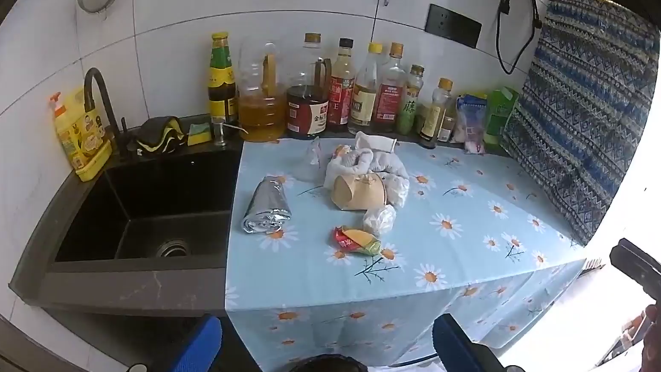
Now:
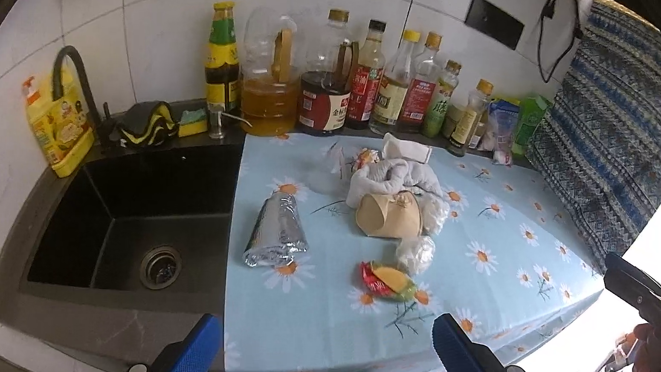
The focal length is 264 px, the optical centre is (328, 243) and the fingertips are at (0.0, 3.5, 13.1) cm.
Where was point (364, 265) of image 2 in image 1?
[337, 229]
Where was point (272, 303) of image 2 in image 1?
[264, 258]
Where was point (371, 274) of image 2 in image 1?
[342, 234]
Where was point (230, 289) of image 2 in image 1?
[231, 251]
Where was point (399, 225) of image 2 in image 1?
[365, 199]
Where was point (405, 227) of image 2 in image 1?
[370, 200]
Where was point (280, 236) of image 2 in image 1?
[270, 206]
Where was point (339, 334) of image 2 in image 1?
[317, 280]
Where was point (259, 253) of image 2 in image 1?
[254, 219]
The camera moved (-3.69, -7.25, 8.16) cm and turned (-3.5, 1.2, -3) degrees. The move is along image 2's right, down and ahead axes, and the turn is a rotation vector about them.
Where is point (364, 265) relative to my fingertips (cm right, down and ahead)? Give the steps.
In image 1: (337, 229)
Lens distortion: small
Without the rotation = (337, 229) rotated by (3.5, -1.2, 3) degrees = (333, 213)
Parallax in y = 213 - 265 = -52 px
Pixels from centre = 213 - 243 = -30 px
Depth = (focal length * move down - pixels from centre * move ahead) / parallax = (264 * (-7.25) - (-30) * 8.16) / (-52) = (-1914 - (-244.8)) / (-52) = -1669.2 / (-52) = 32.1 cm
Right of the camera = (x - centre x) * depth / focal length = (364 - 328) * 32.1 / 264 = 4.4 cm
Down from the camera = (y - centre y) * depth / focal length = (265 - 243) * 32.1 / 264 = 2.7 cm
From the fingertips = (right, down, depth) - fingertips = (4.4, 2.7, 32.1) - (0.0, 3.5, 13.1) = (4.4, -0.8, 19.0) cm
Would closing now pinch that exact spot? no
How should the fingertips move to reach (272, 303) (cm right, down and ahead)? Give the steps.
In image 1: (264, 258)
Lens distortion: small
Without the rotation = (264, 258) rotated by (3.5, -1.2, 3) degrees = (258, 238)
Parallax in y = 238 - 303 = -65 px
Pixels from centre = 238 - 243 = -5 px
Depth = (focal length * move down - pixels from centre * move ahead) / parallax = (264 * (-7.25) - (-5) * 8.16) / (-65) = (-1914 - (-40.8)) / (-65) = -1873.2 / (-65) = 28.8 cm
Right of the camera ~ -6.4 cm
Down from the camera ~ 6.7 cm
From the fingertips = (right, down, depth) - fingertips = (-6.4, 6.7, 28.8) - (0.0, 3.5, 13.1) = (-6.4, 3.2, 15.7) cm
Would closing now pinch that exact spot? no
